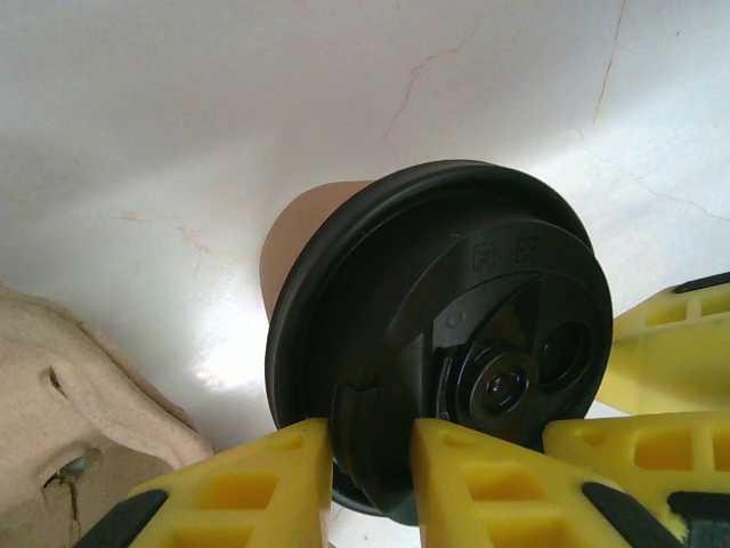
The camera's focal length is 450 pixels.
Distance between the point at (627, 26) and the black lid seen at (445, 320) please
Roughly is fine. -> That's roughly 8 in.
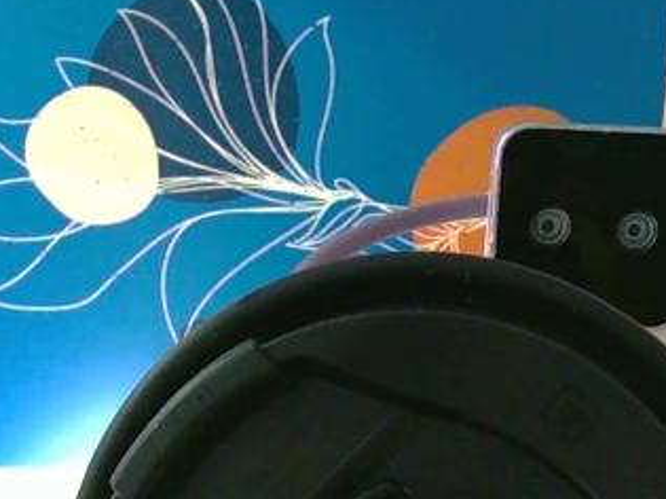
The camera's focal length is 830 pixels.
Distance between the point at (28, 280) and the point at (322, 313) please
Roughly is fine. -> That's roughly 25 in.
